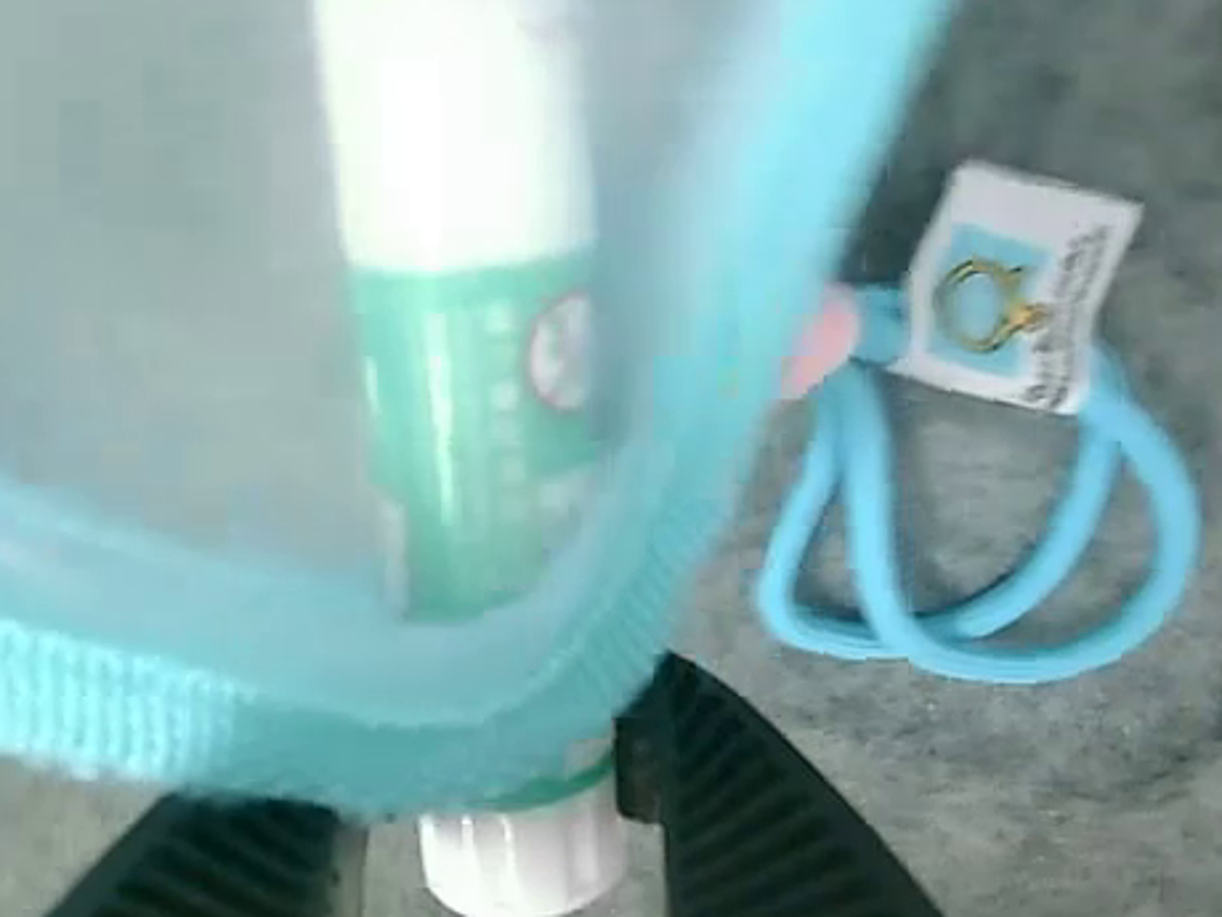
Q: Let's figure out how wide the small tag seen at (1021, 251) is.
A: 2.7 centimetres
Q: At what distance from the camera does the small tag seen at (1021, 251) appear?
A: I'd say 16.5 centimetres.
